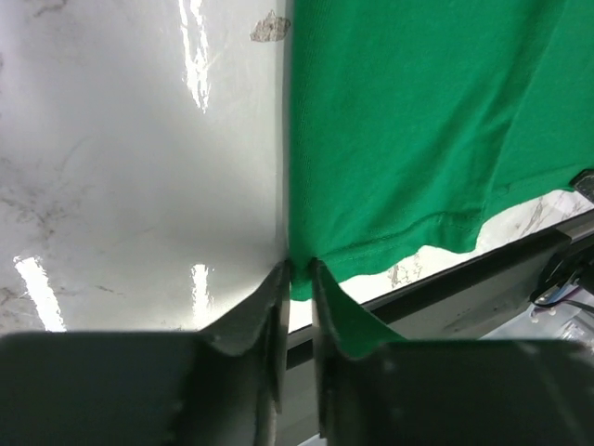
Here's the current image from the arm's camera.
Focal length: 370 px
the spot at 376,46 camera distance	10.8 centimetres
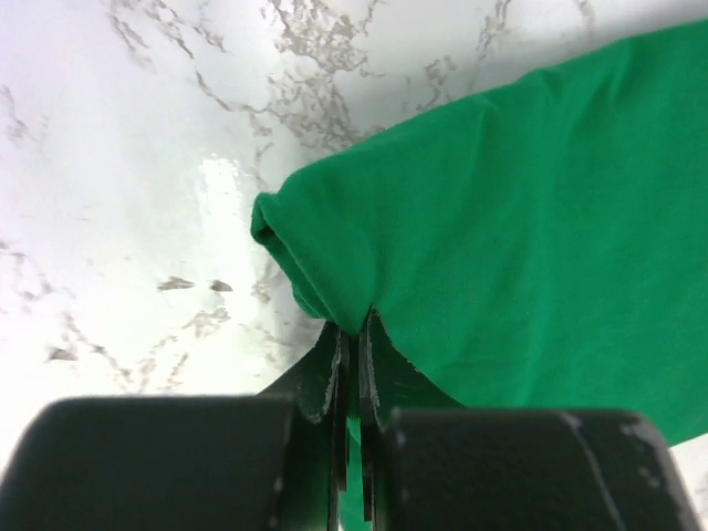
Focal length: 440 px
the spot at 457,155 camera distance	16.5 centimetres
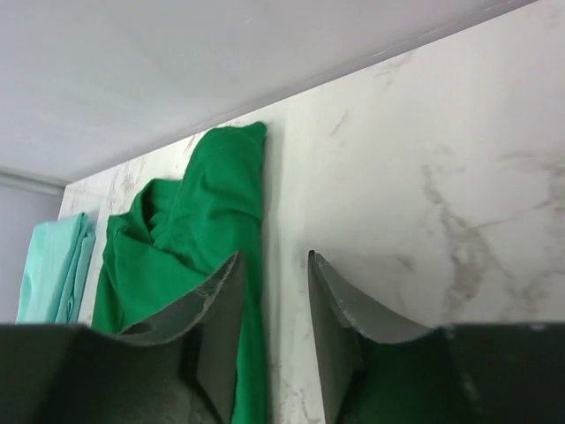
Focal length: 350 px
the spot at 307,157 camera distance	17.3 centimetres
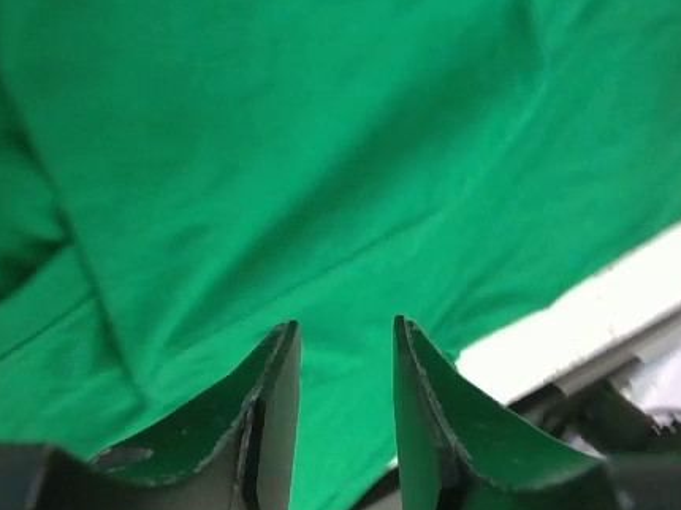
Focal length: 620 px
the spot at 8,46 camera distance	13.0 centimetres
